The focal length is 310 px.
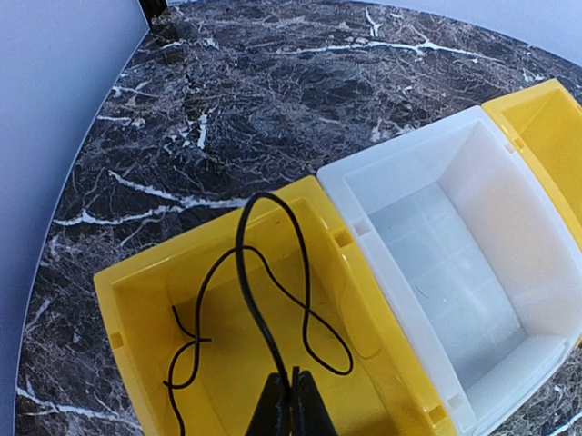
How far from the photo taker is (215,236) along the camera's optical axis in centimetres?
13.8

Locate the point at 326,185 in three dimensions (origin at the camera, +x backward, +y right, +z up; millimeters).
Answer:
(-144, 20, 16)

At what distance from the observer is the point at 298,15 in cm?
32.5

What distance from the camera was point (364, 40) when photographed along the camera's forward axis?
0.301 metres

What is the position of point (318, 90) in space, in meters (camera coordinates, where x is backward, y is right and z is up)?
(-0.271, 0.032, 0.119)

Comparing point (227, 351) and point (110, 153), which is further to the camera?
point (110, 153)

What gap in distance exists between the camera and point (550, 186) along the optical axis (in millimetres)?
137

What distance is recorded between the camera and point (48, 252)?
224mm

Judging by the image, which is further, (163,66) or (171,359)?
(163,66)

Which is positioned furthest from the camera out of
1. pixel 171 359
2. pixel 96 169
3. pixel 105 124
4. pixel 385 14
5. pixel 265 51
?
pixel 385 14

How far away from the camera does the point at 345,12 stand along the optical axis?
1.069 feet

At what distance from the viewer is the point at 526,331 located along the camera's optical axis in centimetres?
17.4

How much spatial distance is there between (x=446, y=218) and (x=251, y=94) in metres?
0.201

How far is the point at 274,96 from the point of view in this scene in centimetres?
27.1

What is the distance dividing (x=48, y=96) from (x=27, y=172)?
84 millimetres

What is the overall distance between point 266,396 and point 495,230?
189 millimetres

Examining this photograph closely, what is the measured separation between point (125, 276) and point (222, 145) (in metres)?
0.152
